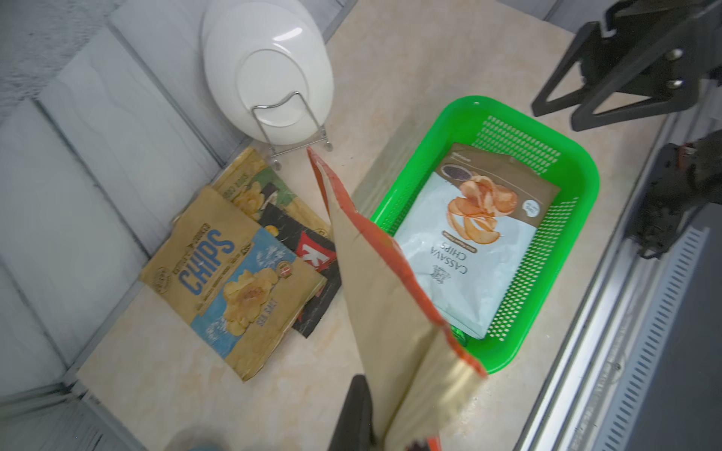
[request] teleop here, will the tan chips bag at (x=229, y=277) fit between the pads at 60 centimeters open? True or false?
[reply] True.
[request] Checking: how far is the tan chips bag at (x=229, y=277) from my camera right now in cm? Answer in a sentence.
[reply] Relative to the camera, the tan chips bag at (x=229, y=277) sits at a depth of 44.1 centimeters.
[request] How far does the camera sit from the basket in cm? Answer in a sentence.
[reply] The photo places the basket at a depth of 44.2 centimeters.
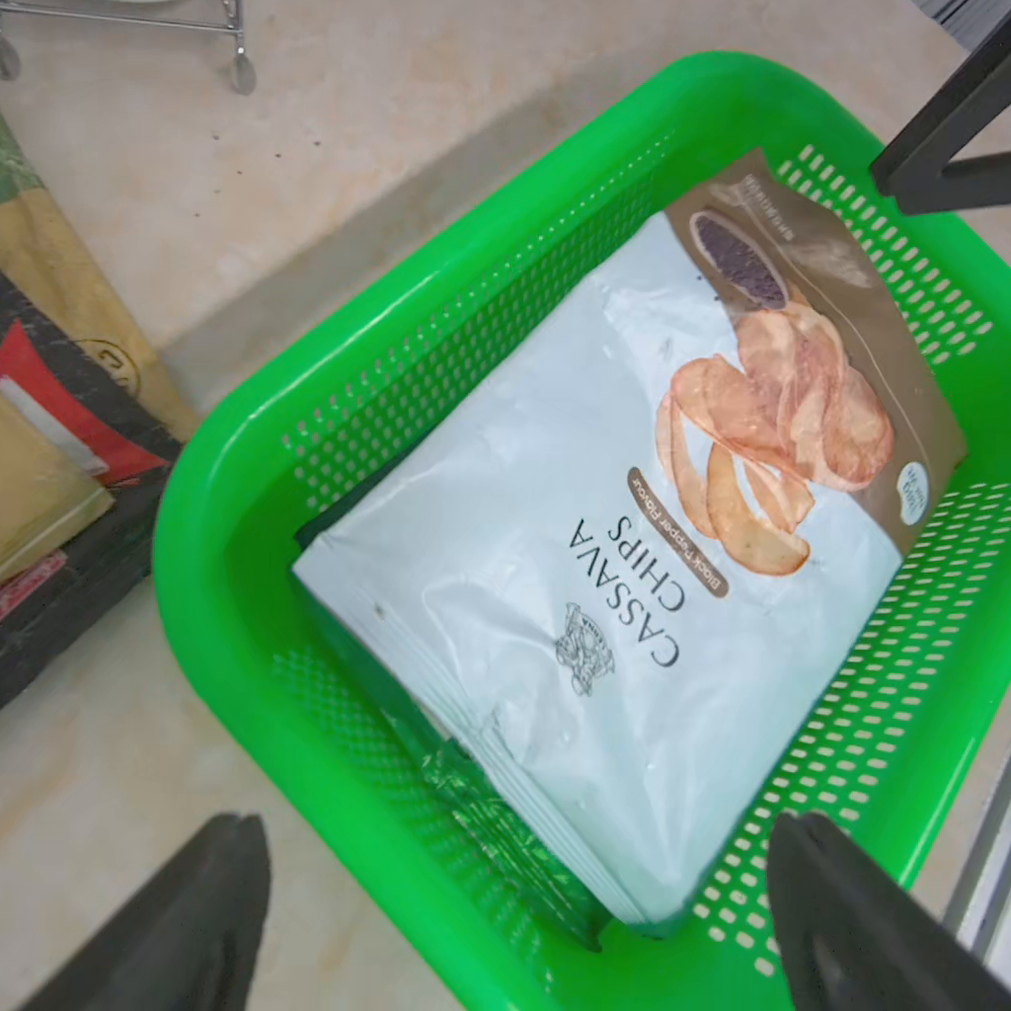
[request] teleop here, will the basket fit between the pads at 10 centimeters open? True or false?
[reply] False.
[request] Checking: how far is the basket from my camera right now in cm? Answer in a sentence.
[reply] Relative to the camera, the basket sits at a depth of 24.7 centimeters.
